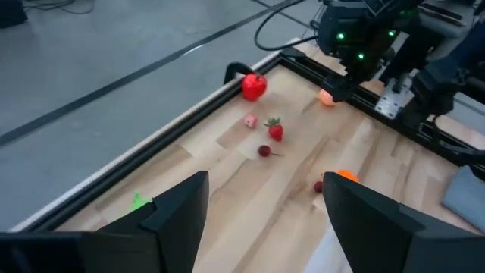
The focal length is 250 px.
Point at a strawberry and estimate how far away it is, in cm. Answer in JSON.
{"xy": [275, 130], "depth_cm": 50.5}
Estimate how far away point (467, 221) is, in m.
0.469
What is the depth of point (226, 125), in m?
0.519
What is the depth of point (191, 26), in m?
2.341
